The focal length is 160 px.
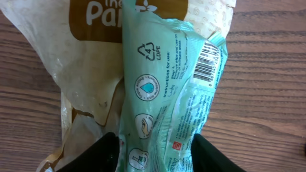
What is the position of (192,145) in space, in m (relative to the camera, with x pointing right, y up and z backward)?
(0.022, -0.034, -0.090)

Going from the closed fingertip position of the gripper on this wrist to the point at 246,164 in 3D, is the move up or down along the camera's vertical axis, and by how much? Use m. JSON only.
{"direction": "down", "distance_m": 0.060}

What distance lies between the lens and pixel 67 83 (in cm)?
12.4

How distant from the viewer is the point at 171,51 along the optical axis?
8.4 centimetres

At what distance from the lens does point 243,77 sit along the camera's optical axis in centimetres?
14.3

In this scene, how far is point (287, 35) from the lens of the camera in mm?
132

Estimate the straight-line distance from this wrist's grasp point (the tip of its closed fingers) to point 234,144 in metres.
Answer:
0.123

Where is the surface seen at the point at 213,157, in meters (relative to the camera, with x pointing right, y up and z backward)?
(0.025, -0.029, -0.064)

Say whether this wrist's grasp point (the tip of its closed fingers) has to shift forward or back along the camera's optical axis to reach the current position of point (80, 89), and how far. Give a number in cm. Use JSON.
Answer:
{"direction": "forward", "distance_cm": 2.9}

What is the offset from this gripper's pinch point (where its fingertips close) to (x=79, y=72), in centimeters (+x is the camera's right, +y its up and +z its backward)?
(-5.8, 4.5, -2.6)

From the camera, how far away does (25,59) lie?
12.4cm

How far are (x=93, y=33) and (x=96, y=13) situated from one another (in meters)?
0.014

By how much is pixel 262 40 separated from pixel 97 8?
0.447 feet

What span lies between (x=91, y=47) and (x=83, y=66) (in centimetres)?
1.6

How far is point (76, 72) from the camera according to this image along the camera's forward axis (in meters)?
0.122

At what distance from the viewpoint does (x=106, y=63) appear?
0.121m

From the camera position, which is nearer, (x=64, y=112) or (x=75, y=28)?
(x=75, y=28)

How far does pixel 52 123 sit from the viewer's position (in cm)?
14.7

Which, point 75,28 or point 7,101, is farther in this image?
point 7,101

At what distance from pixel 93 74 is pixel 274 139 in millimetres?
203

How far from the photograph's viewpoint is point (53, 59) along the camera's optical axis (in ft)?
0.390

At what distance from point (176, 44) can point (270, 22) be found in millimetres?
98

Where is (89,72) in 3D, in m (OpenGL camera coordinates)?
(-0.050, 0.011, -0.122)
